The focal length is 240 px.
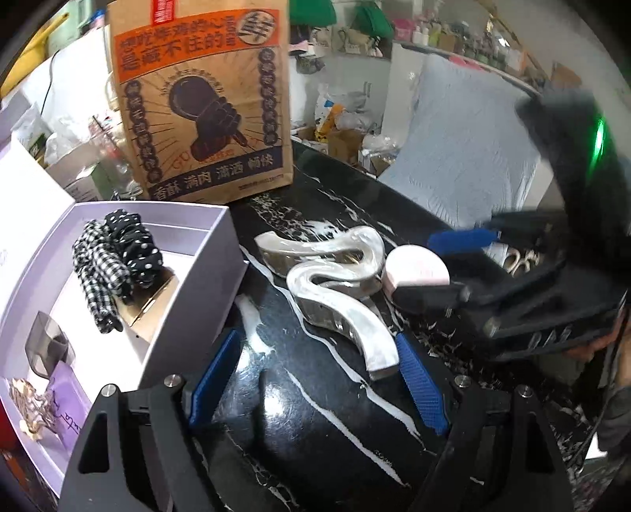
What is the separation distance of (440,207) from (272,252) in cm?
62.3

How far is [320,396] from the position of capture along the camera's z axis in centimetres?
12.8

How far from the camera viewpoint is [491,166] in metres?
0.497

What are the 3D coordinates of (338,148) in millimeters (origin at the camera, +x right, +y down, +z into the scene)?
(172, -863, 1610)

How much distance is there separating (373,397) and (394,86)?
5.518 feet

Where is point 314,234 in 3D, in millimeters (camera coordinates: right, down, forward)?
(0, -28, 210)

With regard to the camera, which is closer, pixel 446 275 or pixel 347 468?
pixel 347 468

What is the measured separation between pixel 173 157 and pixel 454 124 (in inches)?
27.44

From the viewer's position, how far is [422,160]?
60.9cm

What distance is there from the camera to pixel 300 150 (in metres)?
0.321

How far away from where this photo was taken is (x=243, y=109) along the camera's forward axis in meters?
0.172

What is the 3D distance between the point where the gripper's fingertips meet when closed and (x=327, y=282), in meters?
0.029

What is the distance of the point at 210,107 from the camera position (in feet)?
0.514

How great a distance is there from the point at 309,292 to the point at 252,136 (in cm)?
15.7

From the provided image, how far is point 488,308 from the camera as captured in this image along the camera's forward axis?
0.087 meters

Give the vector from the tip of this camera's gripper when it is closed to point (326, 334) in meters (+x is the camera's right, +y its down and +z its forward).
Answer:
(0.008, 0.009, 0.023)

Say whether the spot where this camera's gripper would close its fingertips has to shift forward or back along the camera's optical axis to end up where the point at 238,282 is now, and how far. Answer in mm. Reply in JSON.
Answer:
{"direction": "forward", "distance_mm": 41}

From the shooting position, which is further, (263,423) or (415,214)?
(415,214)

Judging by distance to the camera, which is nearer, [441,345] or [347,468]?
[347,468]

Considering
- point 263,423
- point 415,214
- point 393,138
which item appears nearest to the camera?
point 263,423

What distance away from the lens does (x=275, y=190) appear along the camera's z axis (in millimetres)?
252

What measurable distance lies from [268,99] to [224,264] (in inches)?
5.94

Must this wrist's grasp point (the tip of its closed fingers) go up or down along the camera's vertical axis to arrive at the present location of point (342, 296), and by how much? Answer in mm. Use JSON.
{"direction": "up", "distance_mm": 19}

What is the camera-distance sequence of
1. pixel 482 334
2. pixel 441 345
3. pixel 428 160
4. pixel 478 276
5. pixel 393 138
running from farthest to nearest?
pixel 393 138 > pixel 428 160 > pixel 478 276 > pixel 441 345 > pixel 482 334

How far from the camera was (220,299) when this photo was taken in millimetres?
146

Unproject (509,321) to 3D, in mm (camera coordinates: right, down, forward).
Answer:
(81, 23, 75)

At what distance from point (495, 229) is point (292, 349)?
0.167 metres
